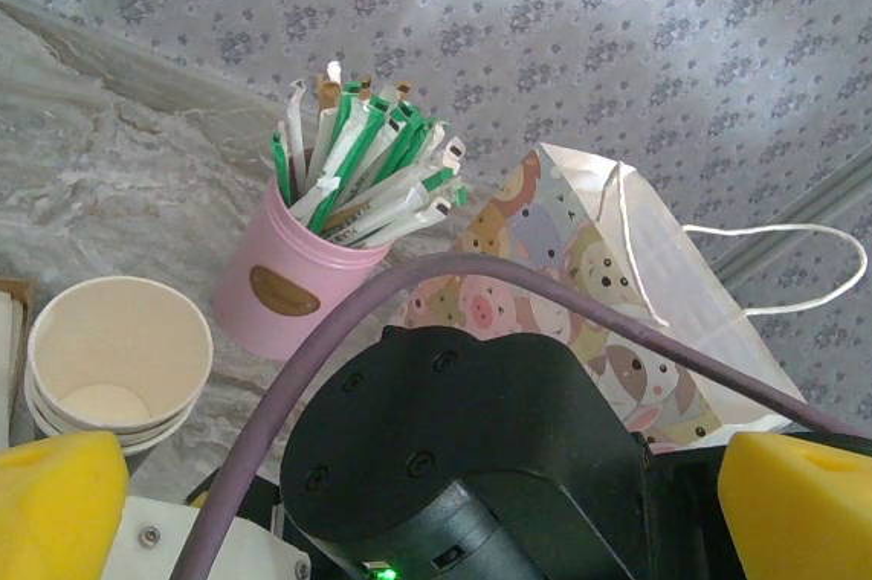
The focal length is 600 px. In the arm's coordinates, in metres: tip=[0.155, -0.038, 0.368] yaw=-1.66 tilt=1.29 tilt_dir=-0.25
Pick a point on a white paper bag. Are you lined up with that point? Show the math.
White paper bag: at (636, 286)
Going straight down, the gripper lands at: (335, 536)
Error right in the picture ~ 0.194 m
Error up in the picture ~ 0.190 m
Picture right, in the arm's axes = (cos(yaw), sin(yaw)) = (cos(-1.66), sin(-1.66)) = (-0.089, -0.996)
Picture up, in the arm's axes = (-sin(yaw), cos(yaw)) = (0.996, -0.089)
Move = error right * picture right + error up * picture up = 0.194 * (-0.089, -0.996) + 0.190 * (0.996, -0.089) = (0.172, -0.210) m
New position = tip + move = (0.155, -0.038) + (0.172, -0.210) = (0.327, -0.248) m
Distance to move = sqrt(0.172**2 + (-0.210)**2) = 0.271 m
Lined up (within 0.02 m)? 0.271 >= 0.02, so no
